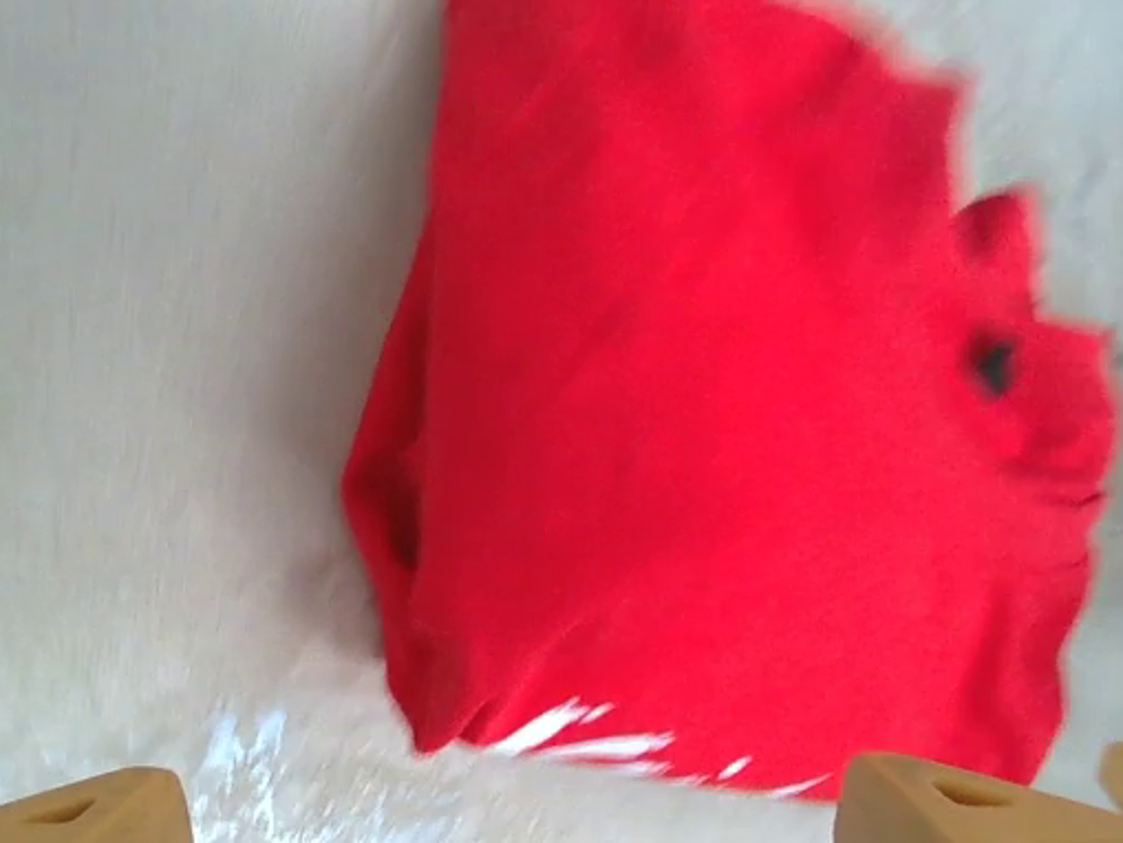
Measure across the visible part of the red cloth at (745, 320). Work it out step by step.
True size ≈ 16.6 cm
Endpoints: (690, 781), (783, 5)
Size in the image = sqrt((783 - 690)^2 + (781 - 5)^2) = 782 px
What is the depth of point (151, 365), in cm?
14.5
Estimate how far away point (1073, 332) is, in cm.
25.2
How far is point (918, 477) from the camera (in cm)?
20.4
